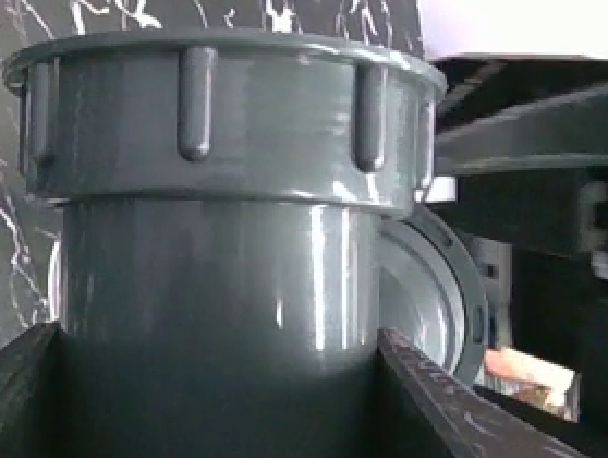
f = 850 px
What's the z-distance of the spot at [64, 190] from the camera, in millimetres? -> Around 113 millimetres.
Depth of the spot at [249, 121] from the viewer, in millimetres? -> 108 millimetres or so.
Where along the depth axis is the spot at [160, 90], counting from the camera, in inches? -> Its depth is about 4.3 inches.
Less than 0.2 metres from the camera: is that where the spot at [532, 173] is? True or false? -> False.
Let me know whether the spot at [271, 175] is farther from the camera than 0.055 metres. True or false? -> True.
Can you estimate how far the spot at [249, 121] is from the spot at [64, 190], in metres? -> 0.027 metres or so.
